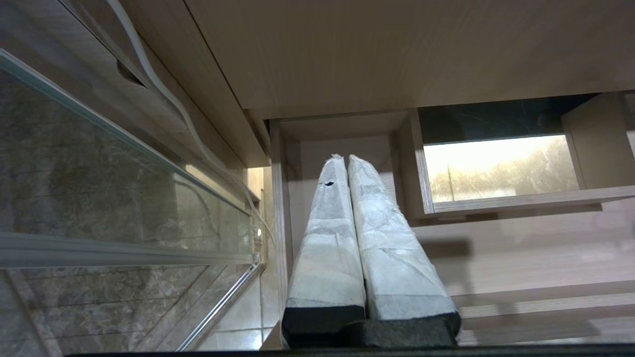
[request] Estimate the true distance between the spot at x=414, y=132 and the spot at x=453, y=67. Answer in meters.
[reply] Approximately 0.191 m.
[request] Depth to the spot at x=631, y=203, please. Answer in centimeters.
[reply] I'd estimate 68.6 cm.
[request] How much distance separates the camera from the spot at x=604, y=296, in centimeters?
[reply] I'd estimate 54.5 cm.
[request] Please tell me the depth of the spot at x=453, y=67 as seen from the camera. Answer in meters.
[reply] That's 0.419 m.
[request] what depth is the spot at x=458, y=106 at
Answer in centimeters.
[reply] Somewhere near 78.3 cm.
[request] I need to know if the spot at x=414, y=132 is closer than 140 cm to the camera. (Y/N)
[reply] Y.
